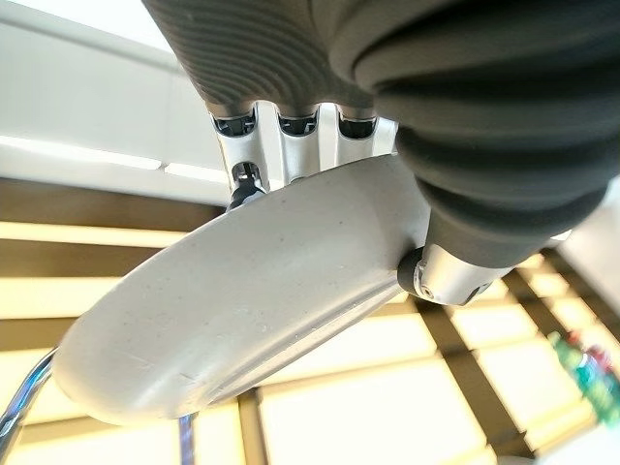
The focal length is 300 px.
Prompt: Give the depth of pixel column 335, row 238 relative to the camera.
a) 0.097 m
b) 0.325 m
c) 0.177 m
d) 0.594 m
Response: a

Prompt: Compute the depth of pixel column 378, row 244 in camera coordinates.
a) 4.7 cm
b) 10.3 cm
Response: b

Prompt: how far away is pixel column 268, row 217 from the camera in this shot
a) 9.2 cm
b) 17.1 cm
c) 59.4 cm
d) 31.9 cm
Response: a

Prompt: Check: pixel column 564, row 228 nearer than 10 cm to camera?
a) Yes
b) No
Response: a

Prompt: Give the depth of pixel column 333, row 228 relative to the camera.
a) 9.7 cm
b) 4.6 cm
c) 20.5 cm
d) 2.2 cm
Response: a

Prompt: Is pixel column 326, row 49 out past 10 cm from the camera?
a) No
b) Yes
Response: a

